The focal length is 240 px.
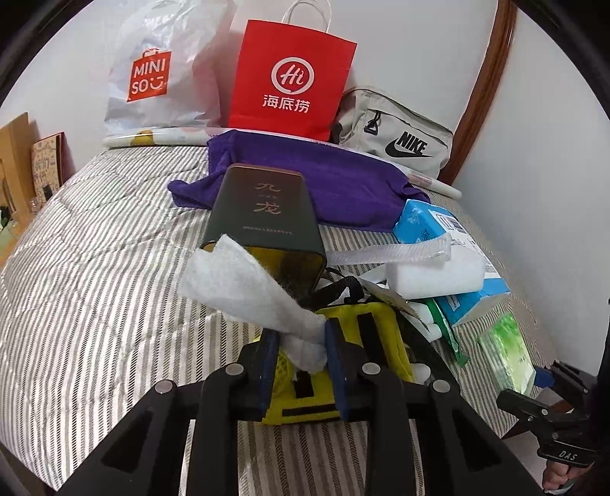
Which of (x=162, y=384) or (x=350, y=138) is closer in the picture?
(x=162, y=384)

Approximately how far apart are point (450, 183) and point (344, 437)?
86.7 cm

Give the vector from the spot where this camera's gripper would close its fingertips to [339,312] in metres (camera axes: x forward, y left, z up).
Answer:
(0.022, -0.026, 0.003)

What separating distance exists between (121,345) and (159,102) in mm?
401

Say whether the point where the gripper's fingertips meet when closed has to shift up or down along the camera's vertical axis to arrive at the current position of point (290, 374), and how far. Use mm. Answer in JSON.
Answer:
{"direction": "down", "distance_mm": 29}

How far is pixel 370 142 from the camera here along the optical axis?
460 mm

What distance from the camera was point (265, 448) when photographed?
10.7 cm

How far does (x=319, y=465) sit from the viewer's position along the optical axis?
104 millimetres

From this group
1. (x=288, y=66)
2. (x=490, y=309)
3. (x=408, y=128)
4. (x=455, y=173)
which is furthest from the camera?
(x=455, y=173)

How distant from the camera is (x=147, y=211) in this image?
0.220m

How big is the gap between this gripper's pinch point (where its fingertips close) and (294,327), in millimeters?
20

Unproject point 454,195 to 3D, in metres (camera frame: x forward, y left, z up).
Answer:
(0.543, -0.435, 0.194)

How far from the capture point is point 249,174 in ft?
0.628

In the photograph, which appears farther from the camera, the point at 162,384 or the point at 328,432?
the point at 328,432

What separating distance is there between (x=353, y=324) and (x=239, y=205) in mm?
111

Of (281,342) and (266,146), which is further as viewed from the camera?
(266,146)

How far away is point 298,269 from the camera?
150 millimetres

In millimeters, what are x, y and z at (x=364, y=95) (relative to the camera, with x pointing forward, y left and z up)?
(419, -143, 385)

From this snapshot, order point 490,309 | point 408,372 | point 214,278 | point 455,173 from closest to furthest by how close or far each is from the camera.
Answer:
1. point 214,278
2. point 408,372
3. point 490,309
4. point 455,173

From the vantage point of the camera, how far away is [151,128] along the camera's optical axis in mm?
317

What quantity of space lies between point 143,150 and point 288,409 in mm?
459

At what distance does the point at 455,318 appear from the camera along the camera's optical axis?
0.656 ft

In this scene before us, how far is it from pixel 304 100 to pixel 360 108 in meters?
0.137

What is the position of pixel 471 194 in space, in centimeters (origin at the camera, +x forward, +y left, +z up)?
(60.9, -57.0, 23.6)

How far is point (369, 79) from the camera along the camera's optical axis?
45.9 centimetres

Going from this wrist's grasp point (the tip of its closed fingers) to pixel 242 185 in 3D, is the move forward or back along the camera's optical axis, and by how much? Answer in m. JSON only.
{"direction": "forward", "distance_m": 0.046}

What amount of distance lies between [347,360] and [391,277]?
0.323 feet
